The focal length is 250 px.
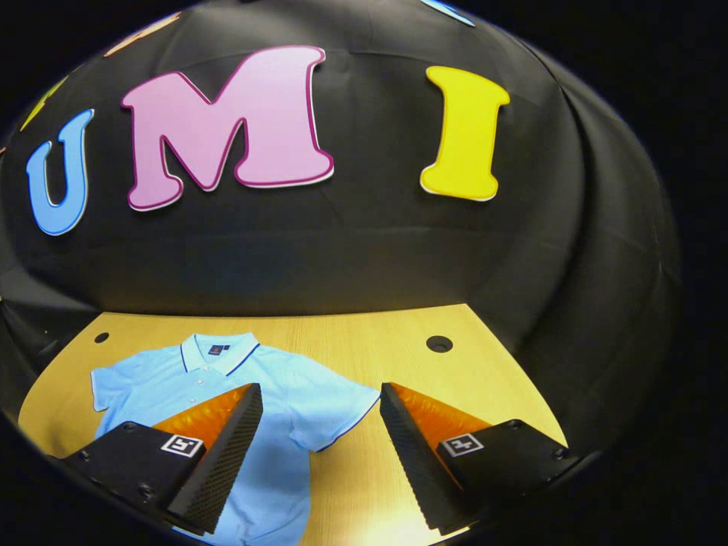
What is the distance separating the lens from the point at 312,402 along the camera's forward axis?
1.022 feet

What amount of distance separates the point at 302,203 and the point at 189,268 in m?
0.276

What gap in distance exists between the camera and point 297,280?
1.504ft

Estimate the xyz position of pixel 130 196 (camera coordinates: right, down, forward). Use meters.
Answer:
(-0.402, -0.165, 0.258)

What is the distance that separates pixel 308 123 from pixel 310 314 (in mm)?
434

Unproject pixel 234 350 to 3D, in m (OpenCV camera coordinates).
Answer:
(-0.241, 0.170, 0.394)

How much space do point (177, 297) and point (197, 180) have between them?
0.328 m

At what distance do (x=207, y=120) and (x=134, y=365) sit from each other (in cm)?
54.3

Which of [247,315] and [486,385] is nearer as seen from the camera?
[486,385]

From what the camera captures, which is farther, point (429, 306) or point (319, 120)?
point (429, 306)

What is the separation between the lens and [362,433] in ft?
0.857

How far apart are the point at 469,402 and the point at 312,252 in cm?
39.2

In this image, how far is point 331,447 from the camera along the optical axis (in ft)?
0.772

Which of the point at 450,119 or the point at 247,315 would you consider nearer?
the point at 450,119

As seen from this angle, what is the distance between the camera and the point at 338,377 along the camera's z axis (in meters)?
0.366

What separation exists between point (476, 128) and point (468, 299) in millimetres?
438

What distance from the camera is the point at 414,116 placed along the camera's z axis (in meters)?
0.306

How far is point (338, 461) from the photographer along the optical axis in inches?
8.45

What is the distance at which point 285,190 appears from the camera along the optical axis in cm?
33.9

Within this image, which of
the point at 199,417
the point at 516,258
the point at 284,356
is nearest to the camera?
the point at 199,417

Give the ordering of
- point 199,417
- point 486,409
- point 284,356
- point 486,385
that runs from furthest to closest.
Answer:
point 284,356 → point 486,385 → point 486,409 → point 199,417

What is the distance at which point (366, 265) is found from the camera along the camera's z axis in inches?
18.00

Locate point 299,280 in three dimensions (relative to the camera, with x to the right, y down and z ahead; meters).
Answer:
(-0.124, 0.018, 0.461)
